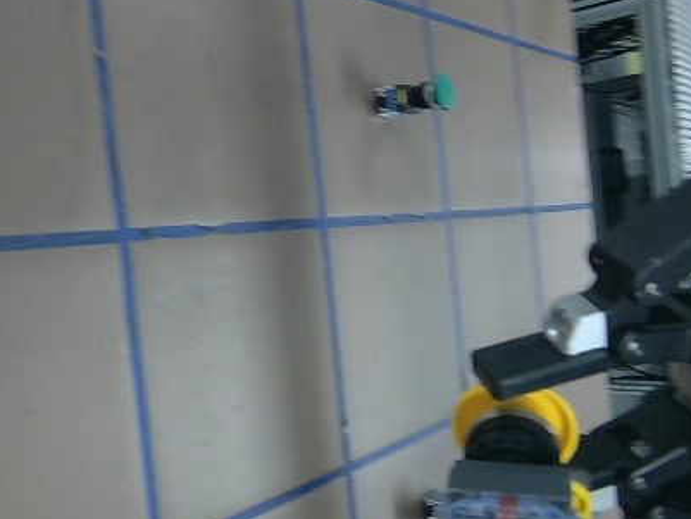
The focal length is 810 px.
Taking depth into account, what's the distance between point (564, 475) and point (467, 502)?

0.035 metres

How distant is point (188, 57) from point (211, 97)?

0.036 metres

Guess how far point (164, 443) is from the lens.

0.607 metres

